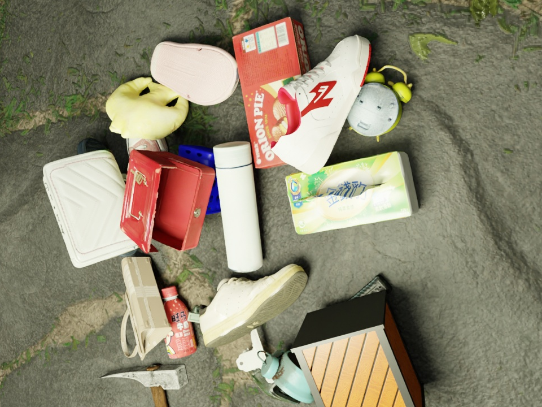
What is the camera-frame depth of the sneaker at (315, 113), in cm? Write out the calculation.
Edges: (355, 35), (294, 167)
Actual span across the view ≈ 22.7 cm
Apparent span = √((355 - 294)² + (167 - 35)²) = 145 px
Focal length ≈ 520 px
Depth = focal length · actual span / apparent span = 520 · 22.7 / 145 = 81.4 cm
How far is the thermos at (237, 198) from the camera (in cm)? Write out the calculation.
Edges: (231, 141), (246, 273)
Actual span across the view ≈ 23.6 cm
Apparent span = √((246 - 231)² + (273 - 141)²) = 133 px
Depth = focal length · actual span / apparent span = 520 · 23.6 / 133 = 92.3 cm
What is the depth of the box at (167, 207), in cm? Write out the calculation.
Edges: (146, 150), (146, 253)
Actual span across the view ≈ 18.0 cm
Apparent span = 253 - 150 = 103 px
Depth = focal length · actual span / apparent span = 520 · 18.0 / 103 = 90.9 cm
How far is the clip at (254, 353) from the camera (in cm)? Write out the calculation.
Edges: (259, 328), (238, 368)
Actual span across the view ≈ 8.4 cm
Apparent span = √((259 - 238)² + (368 - 328)²) = 45 px
Depth = focal length · actual span / apparent span = 520 · 8.4 / 45 = 97.1 cm
